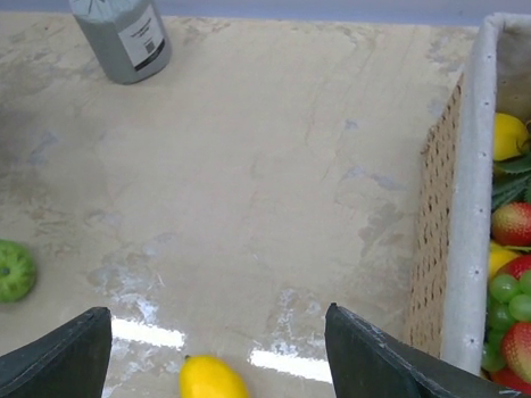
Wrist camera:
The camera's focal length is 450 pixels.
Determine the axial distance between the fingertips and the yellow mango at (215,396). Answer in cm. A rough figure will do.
It's 9 cm.

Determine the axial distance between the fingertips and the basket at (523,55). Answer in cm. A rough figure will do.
It's 31 cm.

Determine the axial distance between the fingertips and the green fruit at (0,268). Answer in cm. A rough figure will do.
It's 23 cm.

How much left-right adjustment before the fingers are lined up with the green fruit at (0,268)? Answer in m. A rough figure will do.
Around 0.24 m left.

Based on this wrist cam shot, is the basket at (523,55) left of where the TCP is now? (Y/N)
N

